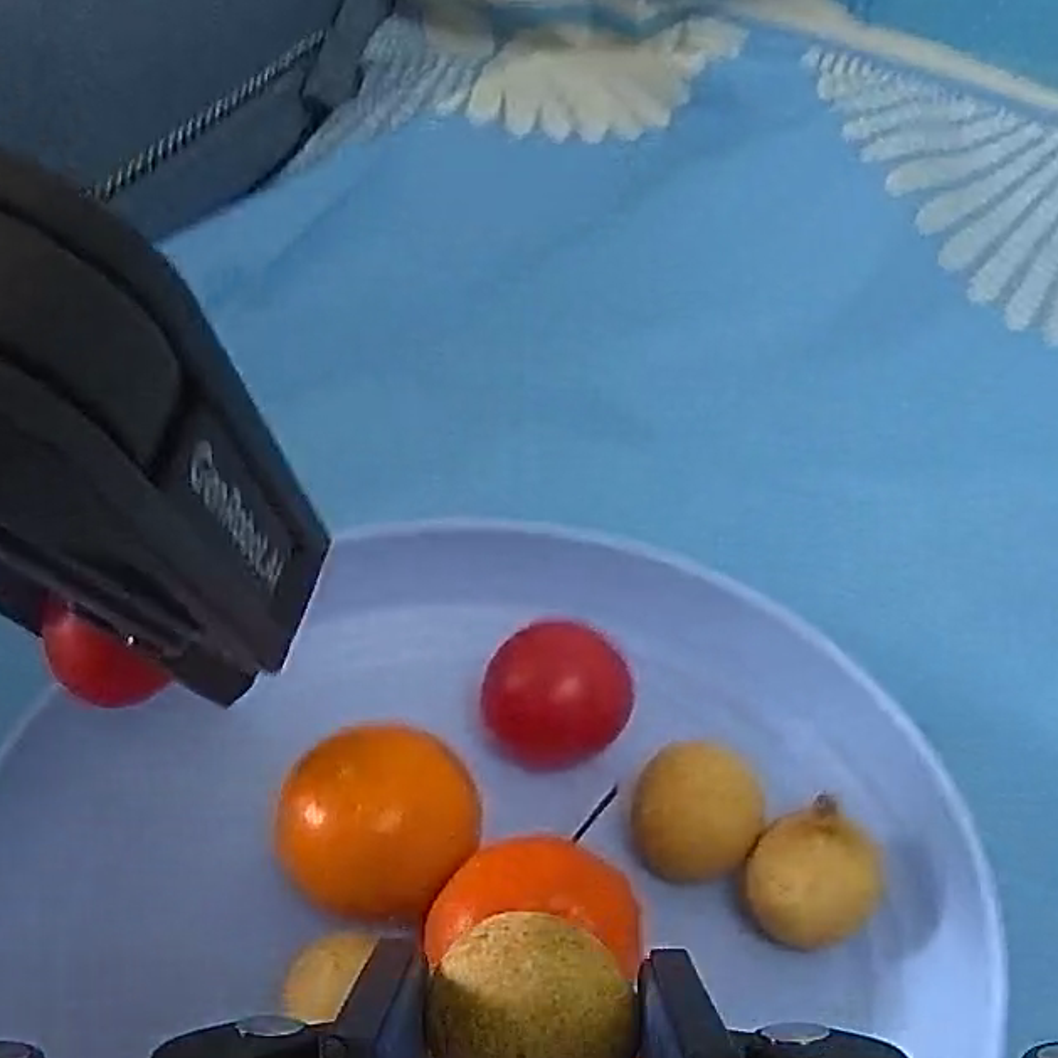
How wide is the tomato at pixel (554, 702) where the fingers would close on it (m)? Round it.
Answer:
roughly 0.03 meters
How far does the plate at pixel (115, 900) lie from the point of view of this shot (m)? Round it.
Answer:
roughly 0.23 meters
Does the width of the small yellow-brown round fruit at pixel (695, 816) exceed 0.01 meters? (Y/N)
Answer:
Y
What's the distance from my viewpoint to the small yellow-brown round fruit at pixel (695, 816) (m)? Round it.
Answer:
roughly 0.24 meters
